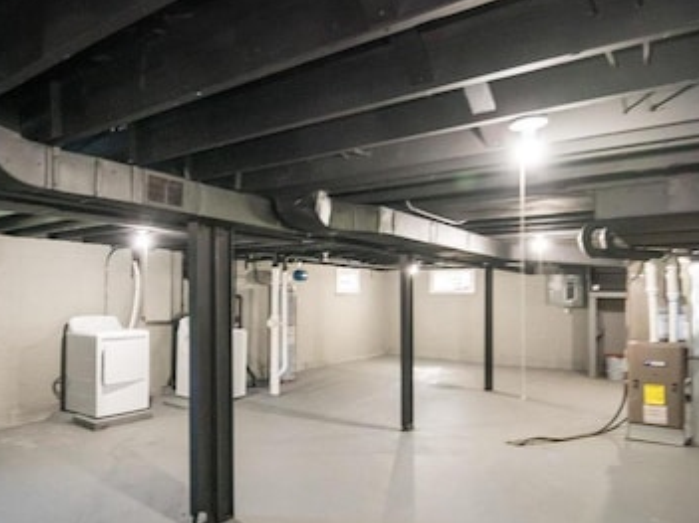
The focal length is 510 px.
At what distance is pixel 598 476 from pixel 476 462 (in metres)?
0.80

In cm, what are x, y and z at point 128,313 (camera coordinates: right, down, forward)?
(-259, 60, 560)

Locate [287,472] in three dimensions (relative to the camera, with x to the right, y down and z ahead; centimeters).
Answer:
(-47, 150, 365)

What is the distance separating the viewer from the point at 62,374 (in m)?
4.87

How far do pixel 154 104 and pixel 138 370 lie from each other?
4.02 m

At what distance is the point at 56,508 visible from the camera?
281 centimetres

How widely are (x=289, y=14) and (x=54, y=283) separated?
469cm

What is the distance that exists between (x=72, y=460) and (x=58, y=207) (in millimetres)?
2277

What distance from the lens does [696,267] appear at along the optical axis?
5.15m

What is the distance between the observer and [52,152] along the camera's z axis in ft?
6.18

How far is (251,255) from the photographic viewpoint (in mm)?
6588

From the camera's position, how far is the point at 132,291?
18.5 feet

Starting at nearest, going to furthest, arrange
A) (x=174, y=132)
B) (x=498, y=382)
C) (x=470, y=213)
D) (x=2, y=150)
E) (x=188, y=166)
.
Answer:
(x=2, y=150)
(x=174, y=132)
(x=188, y=166)
(x=470, y=213)
(x=498, y=382)

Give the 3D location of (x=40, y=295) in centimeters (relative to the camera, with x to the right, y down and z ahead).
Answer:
(-313, 34, 472)

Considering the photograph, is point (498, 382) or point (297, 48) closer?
point (297, 48)

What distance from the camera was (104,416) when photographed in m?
4.54

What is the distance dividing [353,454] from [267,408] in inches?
68.0

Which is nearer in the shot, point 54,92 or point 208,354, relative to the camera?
point 54,92

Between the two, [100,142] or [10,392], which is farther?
[10,392]

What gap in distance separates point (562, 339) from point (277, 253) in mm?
5494

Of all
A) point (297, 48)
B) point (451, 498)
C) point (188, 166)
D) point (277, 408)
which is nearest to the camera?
point (297, 48)

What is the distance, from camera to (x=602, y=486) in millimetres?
3847

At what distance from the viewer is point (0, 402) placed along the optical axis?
14.3ft
